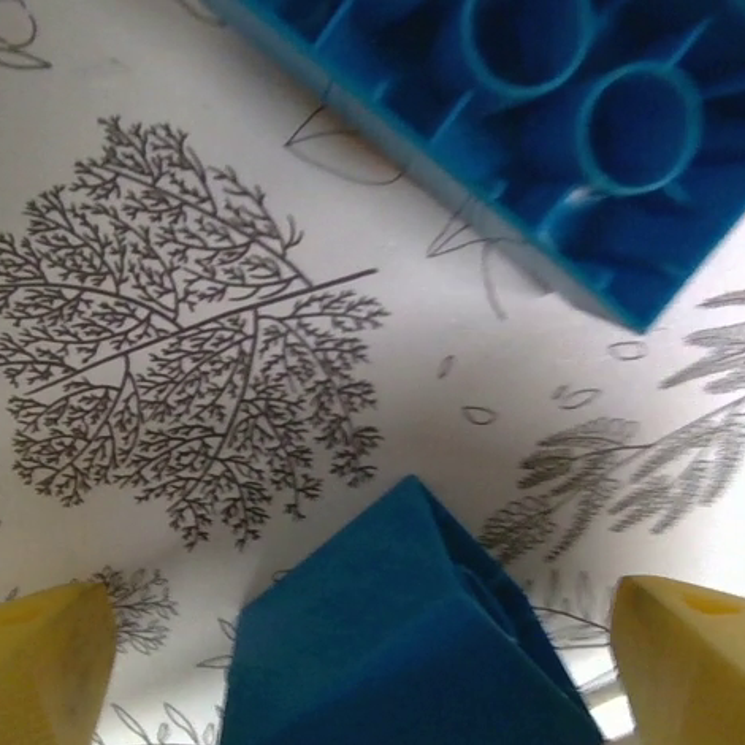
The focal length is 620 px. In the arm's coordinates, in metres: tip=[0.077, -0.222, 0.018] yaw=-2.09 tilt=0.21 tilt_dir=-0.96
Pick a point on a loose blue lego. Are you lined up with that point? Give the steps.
Loose blue lego: at (392, 634)
Where the gripper would land: (361, 607)
Gap right in the image ≈ 0.002 m
Gap up in the image ≈ 0.009 m (as if seen from straight overhead; perspective puts the point's pixel below the landing spot)
Image right, in the arm's axes = (cos(yaw), sin(yaw)) = (cos(-2.09), sin(-2.09)) = (-0.496, -0.868)
Image up, in the arm's axes = (-sin(yaw), cos(yaw)) = (0.868, -0.496)
Move = gap right × image right + gap up × image up = 0.002 × (-0.496, -0.868) + 0.009 × (0.868, -0.496) = (0.007, -0.006) m
Goal = tip + move = (0.077, -0.222) + (0.007, -0.006) = (0.084, -0.228) m
Length of the move = √(0.007² + (-0.006)²) = 0.009 m
Lined up (within 0.02 m)? 0.009 < 0.02, so yes
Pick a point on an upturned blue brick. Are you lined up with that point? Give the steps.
Upturned blue brick: at (582, 129)
Where the gripper would land: (361, 607)
Gap right in the image ≈ 0.023 m
Gap up in the image ≈ 0.065 m
Image right, in the arm's axes = (cos(yaw), sin(yaw)) = (cos(-2.09), sin(-2.09)) = (-0.496, -0.868)
Image up, in the arm's axes = (-sin(yaw), cos(yaw)) = (0.868, -0.496)
Move = gap right × image right + gap up × image up = 0.023 × (-0.496, -0.868) + 0.065 × (0.868, -0.496) = (0.045, -0.052) m
Goal = tip + move = (0.077, -0.222) + (0.045, -0.052) = (0.122, -0.274) m
Length of the move = √(0.045² + (-0.052)²) = 0.069 m
Lined up (within 0.02 m)? 0.069 ≥ 0.02, so no
